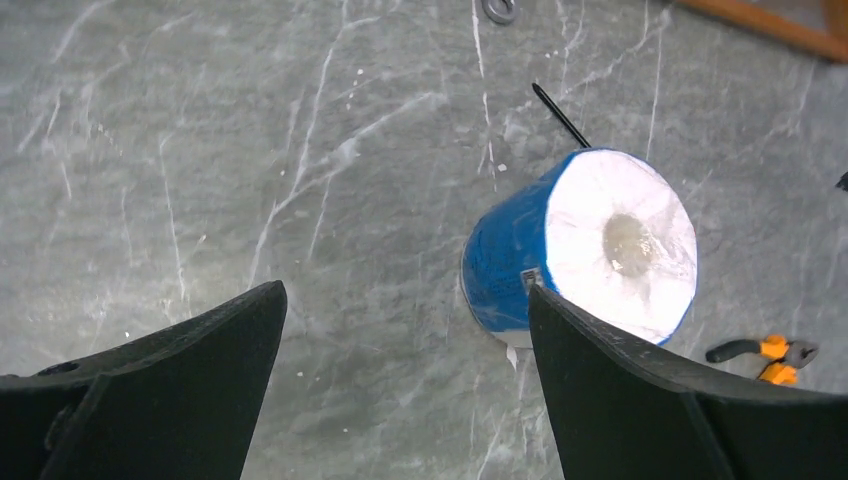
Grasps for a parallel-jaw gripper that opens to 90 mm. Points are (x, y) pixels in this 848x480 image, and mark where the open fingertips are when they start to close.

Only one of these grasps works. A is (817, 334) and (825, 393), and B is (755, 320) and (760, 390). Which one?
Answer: B

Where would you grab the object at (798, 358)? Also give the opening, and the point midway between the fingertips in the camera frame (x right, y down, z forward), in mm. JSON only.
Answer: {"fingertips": [[767, 326], [772, 388]], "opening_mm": 57, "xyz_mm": [331, 109, 406]}

